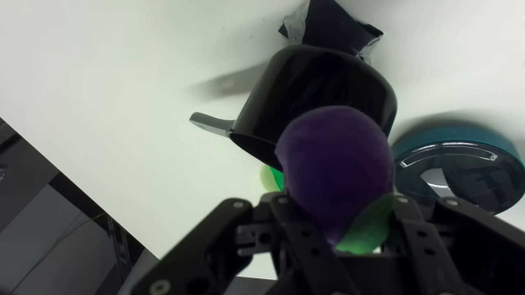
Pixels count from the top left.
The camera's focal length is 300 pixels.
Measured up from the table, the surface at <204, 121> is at 7 centimeters.
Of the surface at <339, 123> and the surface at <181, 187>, the surface at <181, 187> is lower.
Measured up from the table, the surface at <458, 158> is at 3 centimeters.
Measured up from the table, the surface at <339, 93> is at 9 centimeters.
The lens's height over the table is 25 centimeters.
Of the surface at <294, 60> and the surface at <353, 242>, the surface at <294, 60> is lower.
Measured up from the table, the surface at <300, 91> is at 9 centimeters.
